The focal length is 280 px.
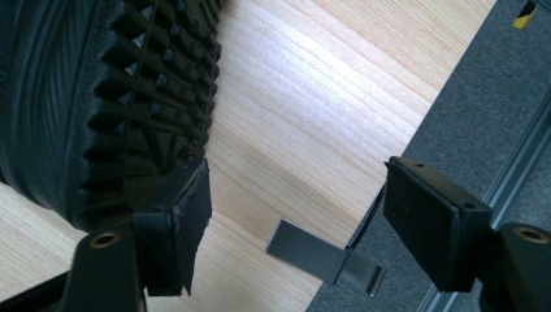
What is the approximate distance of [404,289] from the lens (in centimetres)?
78.5

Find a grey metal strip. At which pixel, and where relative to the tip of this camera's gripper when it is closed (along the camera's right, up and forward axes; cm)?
[325, 255], offset (2.0, -5.1, 5.1)

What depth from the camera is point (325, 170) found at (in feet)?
0.558

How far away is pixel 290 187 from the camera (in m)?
0.167

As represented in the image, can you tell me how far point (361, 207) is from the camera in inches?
6.71

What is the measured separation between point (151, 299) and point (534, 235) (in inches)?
6.48

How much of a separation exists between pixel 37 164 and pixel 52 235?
0.091 m

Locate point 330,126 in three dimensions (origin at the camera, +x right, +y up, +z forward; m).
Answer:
(0.034, 0.018, 0.173)

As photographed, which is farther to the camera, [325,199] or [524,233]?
[325,199]

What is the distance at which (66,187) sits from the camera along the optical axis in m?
0.081

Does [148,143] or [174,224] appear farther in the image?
[148,143]

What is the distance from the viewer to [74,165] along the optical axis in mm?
79

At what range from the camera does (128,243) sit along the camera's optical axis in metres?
0.063

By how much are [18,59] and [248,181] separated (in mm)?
110

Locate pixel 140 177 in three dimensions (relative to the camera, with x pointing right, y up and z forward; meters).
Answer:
(-0.050, -0.008, 0.105)

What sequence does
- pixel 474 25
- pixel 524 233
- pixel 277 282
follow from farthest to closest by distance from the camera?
pixel 474 25 → pixel 277 282 → pixel 524 233

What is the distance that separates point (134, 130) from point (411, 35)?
178 millimetres

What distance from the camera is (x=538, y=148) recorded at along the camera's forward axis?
0.865 metres
